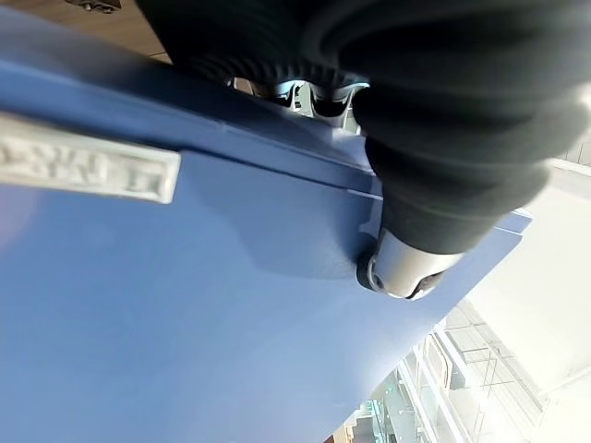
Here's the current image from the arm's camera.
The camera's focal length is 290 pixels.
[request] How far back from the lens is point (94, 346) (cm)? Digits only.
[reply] 9.3
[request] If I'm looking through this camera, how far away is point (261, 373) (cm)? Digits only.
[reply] 13.7
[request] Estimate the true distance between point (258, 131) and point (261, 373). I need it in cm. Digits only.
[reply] 11.3
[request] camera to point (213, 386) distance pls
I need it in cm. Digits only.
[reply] 13.1
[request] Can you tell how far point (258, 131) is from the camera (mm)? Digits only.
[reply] 72
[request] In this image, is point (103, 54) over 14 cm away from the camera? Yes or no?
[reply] No
